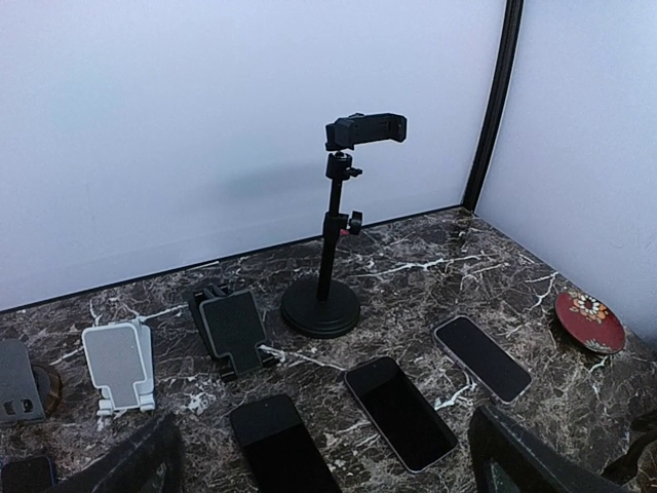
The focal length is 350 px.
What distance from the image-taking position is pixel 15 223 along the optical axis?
381mm

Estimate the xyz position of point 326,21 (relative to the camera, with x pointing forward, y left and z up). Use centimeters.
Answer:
(47.0, -1.0, 35.2)

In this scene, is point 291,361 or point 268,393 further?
point 291,361

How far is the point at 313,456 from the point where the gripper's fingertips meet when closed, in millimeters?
265

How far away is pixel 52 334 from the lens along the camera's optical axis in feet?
1.277

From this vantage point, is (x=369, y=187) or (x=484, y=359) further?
(x=369, y=187)

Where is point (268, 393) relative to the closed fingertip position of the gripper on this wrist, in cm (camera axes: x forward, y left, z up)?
(28.2, 6.1, -11.2)

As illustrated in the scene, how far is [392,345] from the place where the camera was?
45.0 cm

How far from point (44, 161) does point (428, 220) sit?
726 millimetres

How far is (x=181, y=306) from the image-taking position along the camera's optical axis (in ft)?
1.553

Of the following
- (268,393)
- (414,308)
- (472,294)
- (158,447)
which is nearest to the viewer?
(158,447)

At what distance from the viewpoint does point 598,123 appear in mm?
534

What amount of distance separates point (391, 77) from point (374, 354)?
473 millimetres

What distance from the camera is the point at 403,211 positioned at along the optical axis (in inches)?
30.74

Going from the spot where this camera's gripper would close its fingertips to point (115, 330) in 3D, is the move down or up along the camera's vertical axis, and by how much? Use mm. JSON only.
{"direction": "down", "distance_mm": 33}

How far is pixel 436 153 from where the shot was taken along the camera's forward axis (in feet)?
2.427

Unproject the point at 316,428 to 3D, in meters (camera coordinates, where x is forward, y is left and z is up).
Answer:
(0.342, 0.004, -0.192)

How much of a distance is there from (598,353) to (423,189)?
511 millimetres

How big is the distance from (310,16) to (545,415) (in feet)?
2.123

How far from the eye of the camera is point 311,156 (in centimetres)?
59.0

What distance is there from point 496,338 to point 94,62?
0.677m

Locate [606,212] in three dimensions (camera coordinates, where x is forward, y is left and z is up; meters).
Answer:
(0.563, -0.596, 0.074)

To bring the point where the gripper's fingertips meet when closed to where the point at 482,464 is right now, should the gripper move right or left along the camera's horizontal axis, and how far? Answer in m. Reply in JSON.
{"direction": "right", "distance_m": 0.044}

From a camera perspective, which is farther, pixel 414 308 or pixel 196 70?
pixel 414 308

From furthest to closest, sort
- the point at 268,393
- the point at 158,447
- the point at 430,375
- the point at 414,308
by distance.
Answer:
the point at 414,308 → the point at 430,375 → the point at 268,393 → the point at 158,447

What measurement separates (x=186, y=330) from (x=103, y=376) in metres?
0.140

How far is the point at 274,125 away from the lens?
0.527 metres
